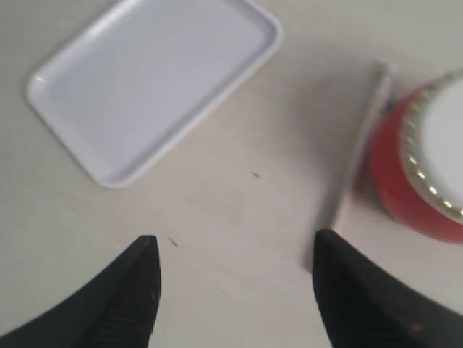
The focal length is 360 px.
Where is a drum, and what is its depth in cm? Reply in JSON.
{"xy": [417, 141], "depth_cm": 24.8}
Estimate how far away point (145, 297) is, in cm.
10.3
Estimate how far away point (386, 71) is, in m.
0.366
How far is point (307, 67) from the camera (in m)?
0.383
